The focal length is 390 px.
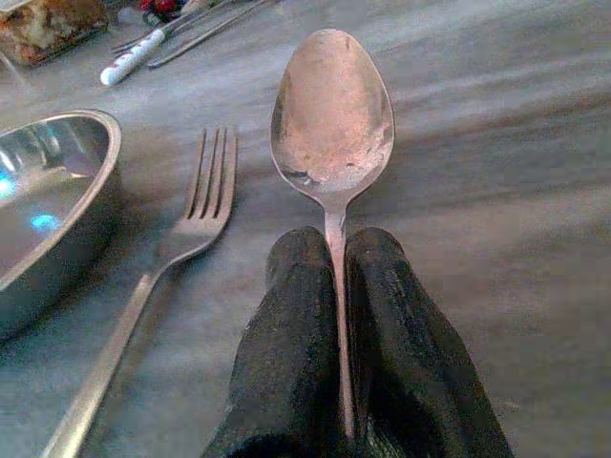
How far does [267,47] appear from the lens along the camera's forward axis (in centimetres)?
23.7

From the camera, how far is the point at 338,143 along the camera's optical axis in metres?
0.129

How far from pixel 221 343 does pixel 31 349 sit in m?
0.067

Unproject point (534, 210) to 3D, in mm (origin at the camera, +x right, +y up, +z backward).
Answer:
(61, 3, -102)

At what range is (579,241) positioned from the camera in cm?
9.3

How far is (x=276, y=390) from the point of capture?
0.177 feet

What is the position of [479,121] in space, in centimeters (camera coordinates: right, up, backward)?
(6.0, 3.4, -13.1)

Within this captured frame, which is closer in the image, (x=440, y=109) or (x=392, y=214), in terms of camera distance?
(x=392, y=214)

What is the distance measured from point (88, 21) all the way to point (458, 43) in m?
0.412

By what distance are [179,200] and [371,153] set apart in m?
0.075

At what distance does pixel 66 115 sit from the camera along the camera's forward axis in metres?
0.176

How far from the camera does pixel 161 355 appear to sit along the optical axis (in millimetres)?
104

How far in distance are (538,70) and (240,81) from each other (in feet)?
0.468

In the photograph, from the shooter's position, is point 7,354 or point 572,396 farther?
point 7,354

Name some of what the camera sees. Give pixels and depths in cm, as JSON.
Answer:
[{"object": "spoon", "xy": [332, 119], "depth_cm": 13.1}]

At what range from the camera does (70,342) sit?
117 millimetres

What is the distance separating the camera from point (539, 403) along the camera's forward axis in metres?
0.072

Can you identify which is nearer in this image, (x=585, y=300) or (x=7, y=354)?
(x=585, y=300)
